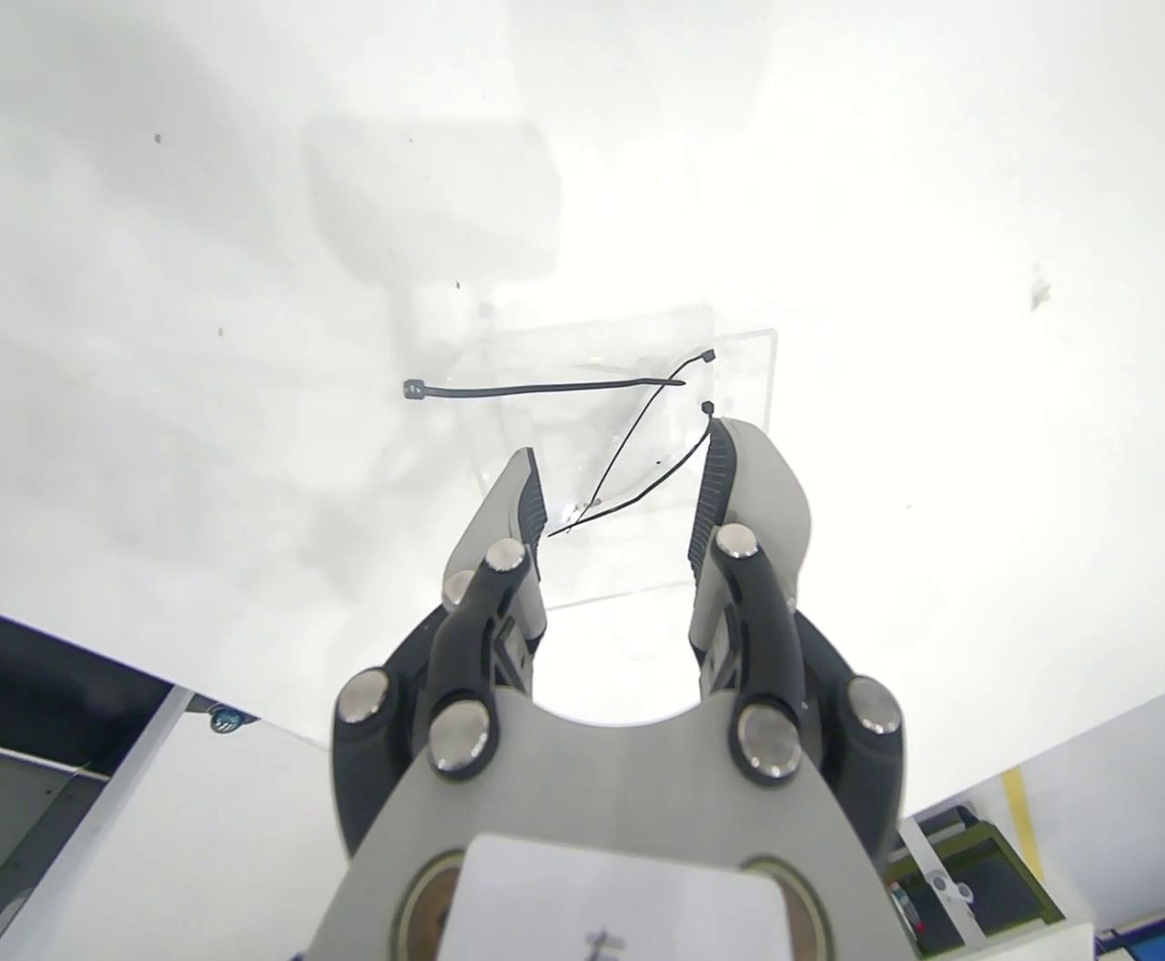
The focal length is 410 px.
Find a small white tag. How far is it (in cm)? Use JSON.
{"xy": [528, 899], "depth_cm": 4.7}
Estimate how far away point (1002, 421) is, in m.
0.196
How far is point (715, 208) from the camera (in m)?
0.135
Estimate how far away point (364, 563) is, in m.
0.179
